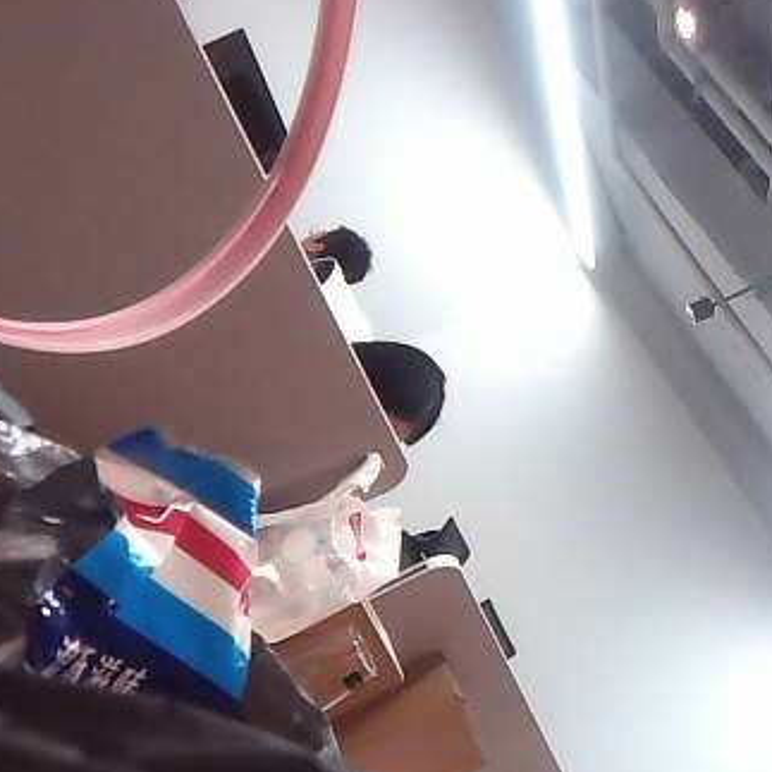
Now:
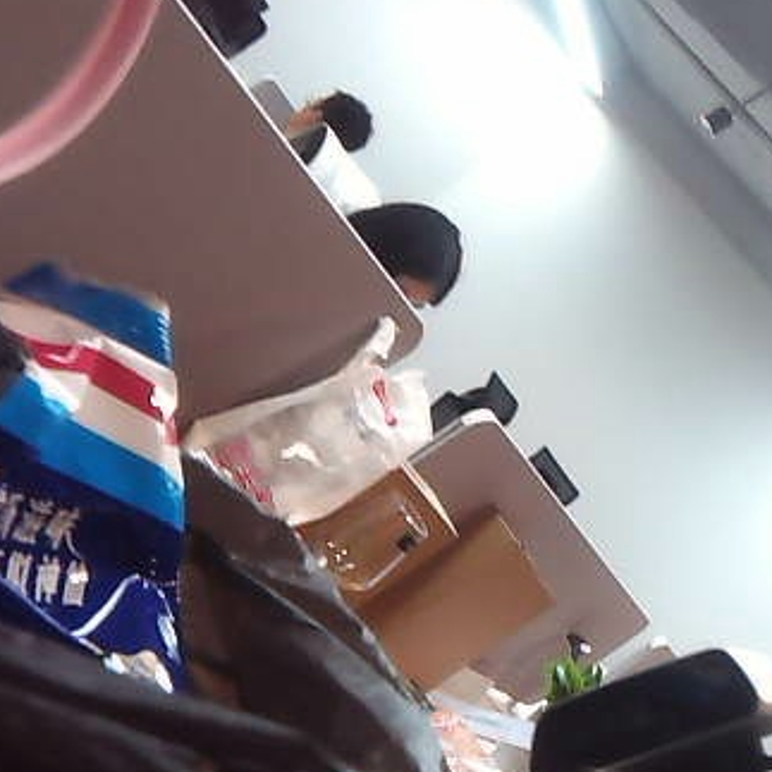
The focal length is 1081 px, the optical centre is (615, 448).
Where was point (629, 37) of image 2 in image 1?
[627, 221]
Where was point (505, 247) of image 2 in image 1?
[484, 397]
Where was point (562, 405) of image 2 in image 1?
[518, 560]
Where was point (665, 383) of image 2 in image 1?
[617, 552]
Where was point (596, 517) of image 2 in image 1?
[529, 679]
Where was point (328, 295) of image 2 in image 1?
[325, 425]
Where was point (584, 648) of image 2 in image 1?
out of view
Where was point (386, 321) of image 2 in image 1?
[373, 457]
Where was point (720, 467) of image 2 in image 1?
[660, 644]
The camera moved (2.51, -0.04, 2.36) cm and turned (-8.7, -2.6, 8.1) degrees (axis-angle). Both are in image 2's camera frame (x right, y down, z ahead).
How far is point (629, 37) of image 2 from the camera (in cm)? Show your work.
In image 1: (627, 221)
Lens distortion: small
Without the rotation = (627, 221) rotated by (8.7, 2.6, -8.1) degrees = (632, 40)
Disparity in x = 632 - 629 = 3 px, too small to triangulate
Estimated depth ≈ 603.0 cm
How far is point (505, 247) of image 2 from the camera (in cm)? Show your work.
In image 1: (484, 397)
Lens distortion: small
Without the rotation = (484, 397) rotated by (8.7, 2.6, -8.1) degrees = (514, 247)
Disparity in x = 514 - 505 = 9 px, too small to triangulate
Estimated depth ≈ 574.6 cm
